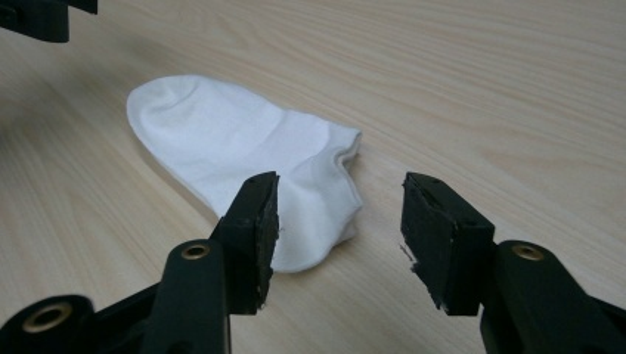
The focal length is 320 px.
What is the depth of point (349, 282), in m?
0.15
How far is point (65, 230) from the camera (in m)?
0.19
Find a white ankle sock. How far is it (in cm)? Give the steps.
Pixel: (217, 134)
Opposite edges: (205, 203), (290, 111)
Size in pixels = √((290 − 205)² + (203 − 111)²) = 125 px
True size ≈ 7.7 cm
Depth = focal length × true size / size in pixels = 320 × 7.7 / 125 = 19.7 cm
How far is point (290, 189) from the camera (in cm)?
17.2
